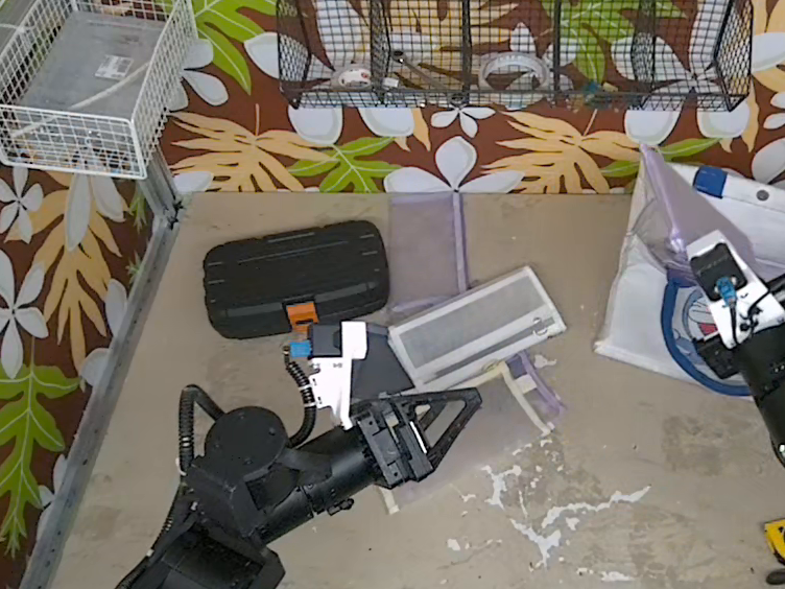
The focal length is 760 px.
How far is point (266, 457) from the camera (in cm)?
53.1
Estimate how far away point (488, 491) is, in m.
0.93
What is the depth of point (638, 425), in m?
0.99
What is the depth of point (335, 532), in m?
0.90
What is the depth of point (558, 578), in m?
0.87
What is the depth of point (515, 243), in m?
1.18
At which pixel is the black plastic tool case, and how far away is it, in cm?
(304, 279), 107.1 cm
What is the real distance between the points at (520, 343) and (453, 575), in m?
0.31
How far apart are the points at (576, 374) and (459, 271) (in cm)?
23.2
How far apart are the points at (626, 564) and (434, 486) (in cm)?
24.4
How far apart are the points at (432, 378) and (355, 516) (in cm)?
19.4
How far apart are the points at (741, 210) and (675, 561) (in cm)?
42.5
